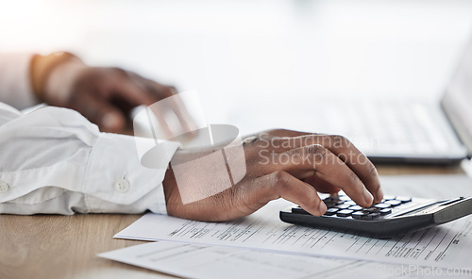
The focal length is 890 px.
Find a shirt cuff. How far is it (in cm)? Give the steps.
Position in the image: (125, 175)
Edge pixels: (86, 172), (163, 178)
Apparent span = √((163 - 86)² + (178 - 172)²) = 77 px
Real span ≈ 6.5 cm
Depth = focal length × real span / apparent span = 890 × 6.5 / 77 = 75.1 cm
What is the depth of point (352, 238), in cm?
67.5
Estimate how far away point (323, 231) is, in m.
0.695
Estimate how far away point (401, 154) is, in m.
0.945
